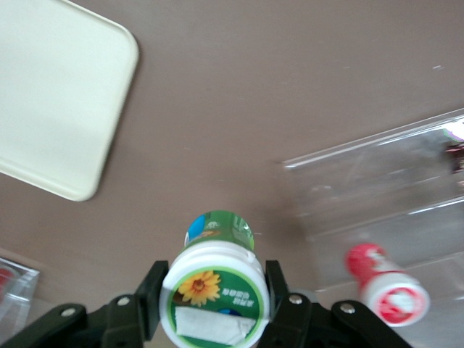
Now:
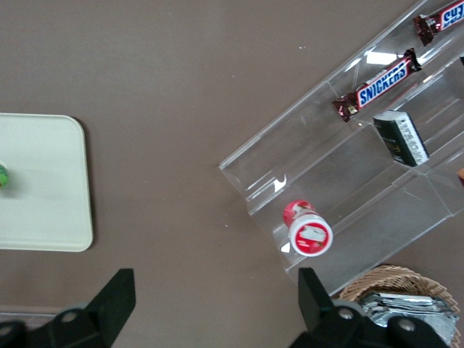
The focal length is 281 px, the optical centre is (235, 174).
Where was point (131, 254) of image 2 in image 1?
[133, 225]
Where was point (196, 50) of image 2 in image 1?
[319, 17]
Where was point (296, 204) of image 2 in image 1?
[373, 249]
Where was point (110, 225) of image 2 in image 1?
[121, 183]
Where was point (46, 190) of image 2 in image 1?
[59, 110]
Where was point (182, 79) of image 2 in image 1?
[286, 44]
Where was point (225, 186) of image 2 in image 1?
[278, 190]
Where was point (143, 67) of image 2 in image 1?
[246, 10]
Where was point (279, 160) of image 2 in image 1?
[351, 184]
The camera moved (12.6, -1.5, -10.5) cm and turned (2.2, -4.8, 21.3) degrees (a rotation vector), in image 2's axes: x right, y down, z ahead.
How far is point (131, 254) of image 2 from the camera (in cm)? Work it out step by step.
In image 1: (133, 225)
Lens distortion: small
With the camera's turn undone = (133, 225) rotated by (-2.2, 4.8, -21.3) degrees = (184, 264)
Parallax in x = 184 - 131 = 53 px
Pixels from centre = 184 - 235 = -51 px
Depth = (focal length * move right - pixels from centre * move ahead) / parallax = (281 * 12.6 - (-51) * (-10.5)) / 53 = (3540.6 - 535.5) / 53 = 3005.1 / 53 = 56.7 cm
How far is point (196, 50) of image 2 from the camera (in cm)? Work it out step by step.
In image 1: (319, 17)
Lens distortion: small
With the camera's turn undone = (319, 17) rotated by (-2.2, 4.8, -21.3) degrees = (281, 4)
Parallax in x = 281 - 196 = 85 px
Pixels from centre = 281 - 235 = 46 px
Depth = (focal length * move right - pixels from centre * move ahead) / parallax = (281 * 12.6 - 46 * (-10.5)) / 85 = (3540.6 - (-483)) / 85 = 4023.6 / 85 = 47.3 cm
